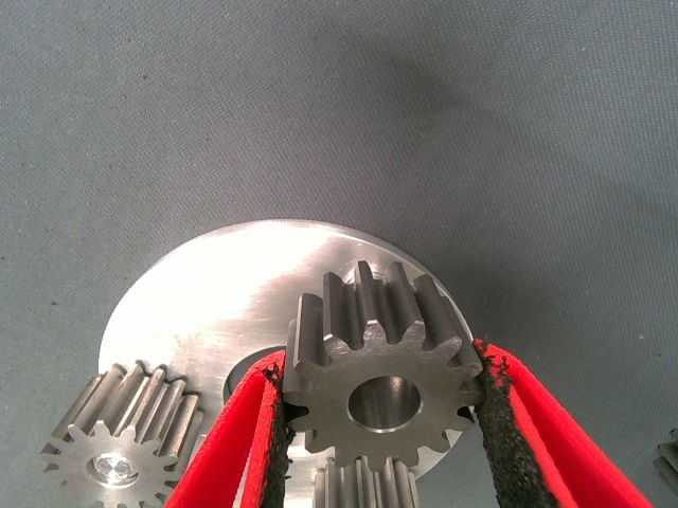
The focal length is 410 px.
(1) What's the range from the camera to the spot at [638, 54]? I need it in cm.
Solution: about 11.2 cm
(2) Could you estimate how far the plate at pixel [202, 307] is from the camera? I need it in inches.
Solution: about 5.2 in
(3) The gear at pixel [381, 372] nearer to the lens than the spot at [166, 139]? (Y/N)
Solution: Y
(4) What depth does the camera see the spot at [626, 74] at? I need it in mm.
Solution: about 114 mm
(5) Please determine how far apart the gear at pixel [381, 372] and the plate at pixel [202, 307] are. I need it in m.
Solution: about 0.075 m
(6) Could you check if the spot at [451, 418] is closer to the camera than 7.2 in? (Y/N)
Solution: Y
